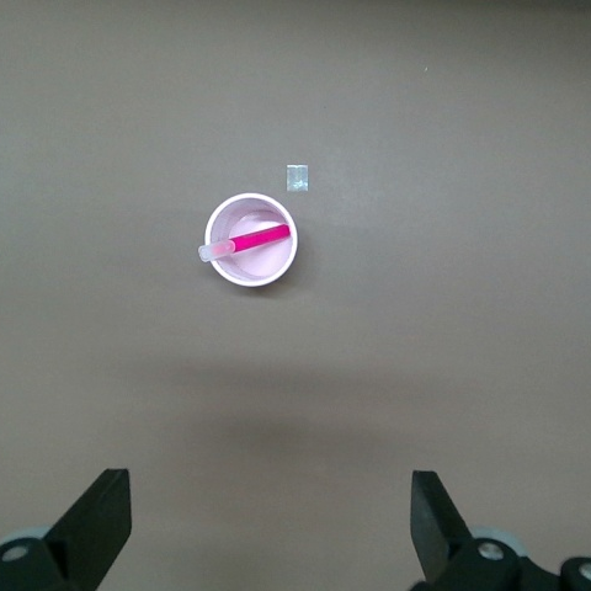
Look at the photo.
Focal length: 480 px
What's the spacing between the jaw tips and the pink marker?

0.325 meters.

